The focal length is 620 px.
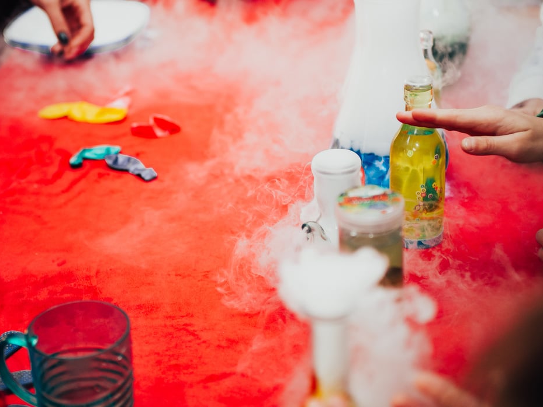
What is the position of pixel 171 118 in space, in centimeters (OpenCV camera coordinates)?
(-28, -24, 174)

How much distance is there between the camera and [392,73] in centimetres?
113

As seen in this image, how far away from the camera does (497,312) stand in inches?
35.7

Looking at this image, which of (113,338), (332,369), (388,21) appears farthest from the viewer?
(388,21)

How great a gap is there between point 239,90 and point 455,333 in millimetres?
1237

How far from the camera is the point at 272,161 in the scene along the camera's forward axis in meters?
1.43

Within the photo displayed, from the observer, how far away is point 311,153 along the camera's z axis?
1.44m

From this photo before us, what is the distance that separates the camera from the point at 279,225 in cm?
114

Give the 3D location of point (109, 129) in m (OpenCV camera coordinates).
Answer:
(-0.45, -0.20, 1.72)

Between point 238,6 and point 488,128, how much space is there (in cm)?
190

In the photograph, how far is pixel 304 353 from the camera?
0.85 metres

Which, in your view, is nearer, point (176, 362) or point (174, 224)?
point (176, 362)

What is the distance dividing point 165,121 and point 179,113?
0.12 meters

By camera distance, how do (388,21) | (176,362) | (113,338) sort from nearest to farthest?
(113,338) → (176,362) → (388,21)

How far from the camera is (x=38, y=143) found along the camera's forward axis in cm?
167

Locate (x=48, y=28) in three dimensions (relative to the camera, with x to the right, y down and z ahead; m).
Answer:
(-0.87, -0.69, 2.43)

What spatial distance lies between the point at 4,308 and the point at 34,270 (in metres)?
0.13

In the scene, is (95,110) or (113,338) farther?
(95,110)

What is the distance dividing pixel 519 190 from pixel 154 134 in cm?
92

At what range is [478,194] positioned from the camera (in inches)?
49.4

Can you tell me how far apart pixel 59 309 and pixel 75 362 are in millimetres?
86

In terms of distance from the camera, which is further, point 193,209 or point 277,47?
point 277,47

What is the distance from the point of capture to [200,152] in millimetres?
1551
